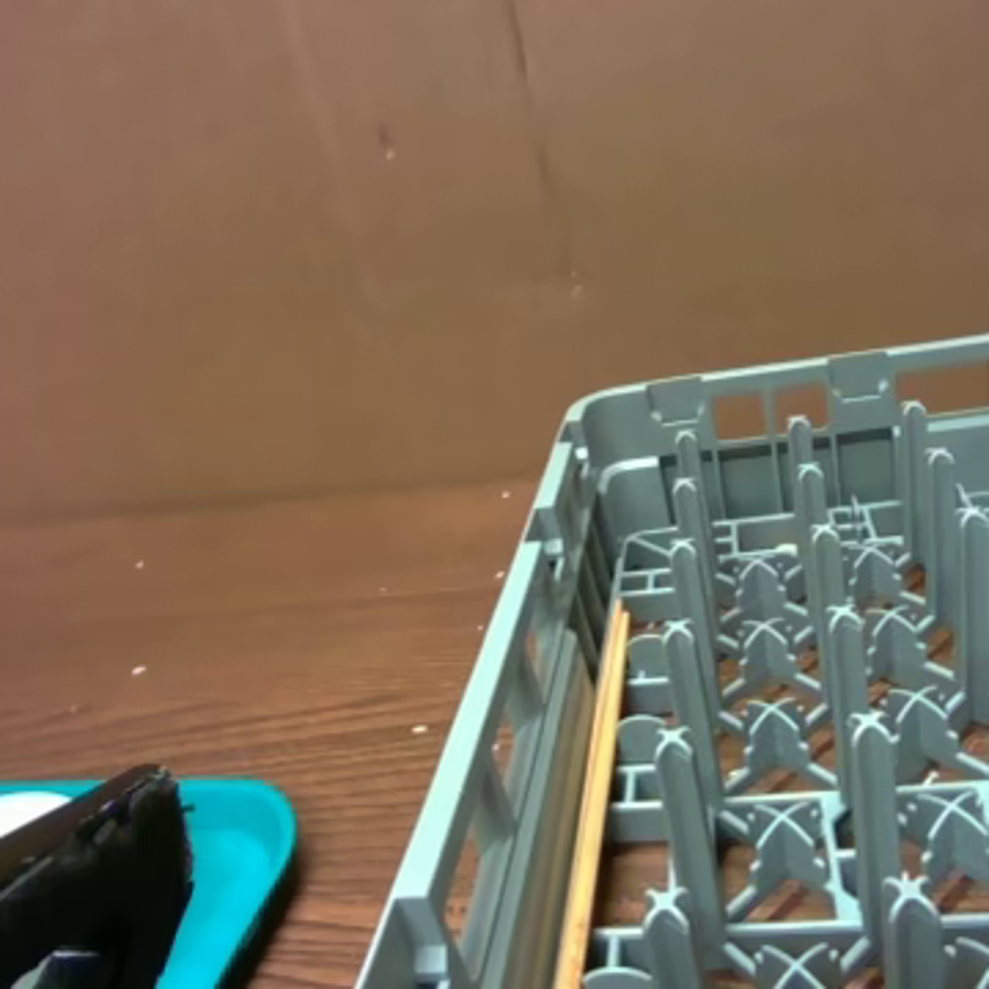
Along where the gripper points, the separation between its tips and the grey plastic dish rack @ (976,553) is 24 cm.
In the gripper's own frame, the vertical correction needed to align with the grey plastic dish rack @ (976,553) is 10 cm down.
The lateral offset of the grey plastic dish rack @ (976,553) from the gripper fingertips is 14 cm to the right.
